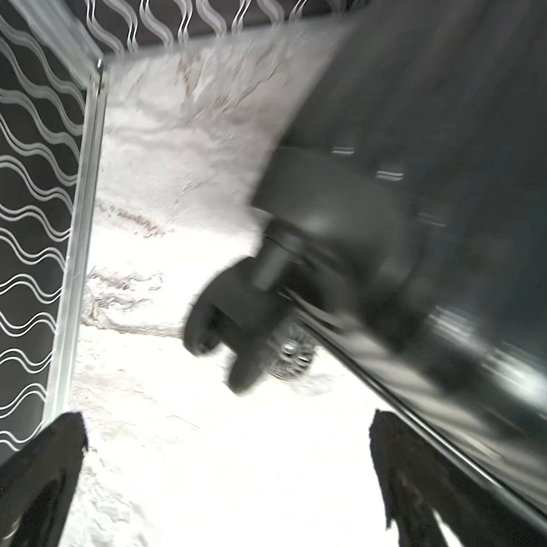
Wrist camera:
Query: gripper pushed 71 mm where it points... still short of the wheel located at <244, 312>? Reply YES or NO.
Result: NO
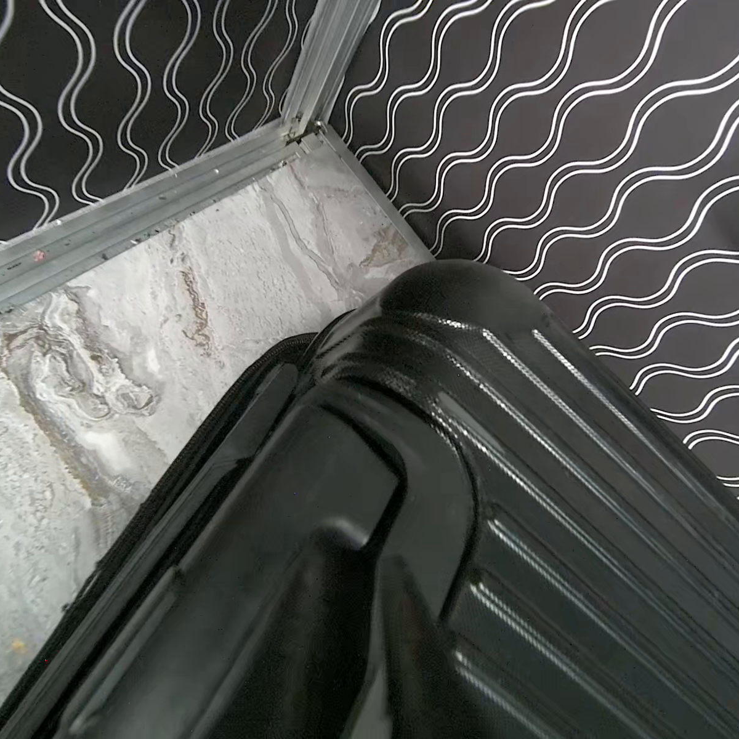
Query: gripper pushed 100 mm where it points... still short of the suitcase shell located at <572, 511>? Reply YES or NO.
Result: NO
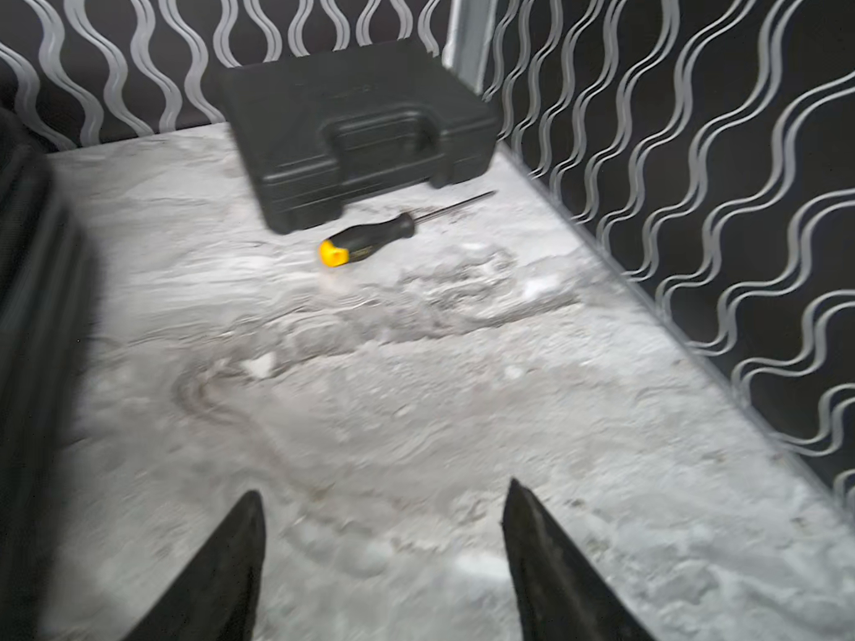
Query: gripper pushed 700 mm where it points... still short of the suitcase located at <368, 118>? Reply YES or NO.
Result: NO
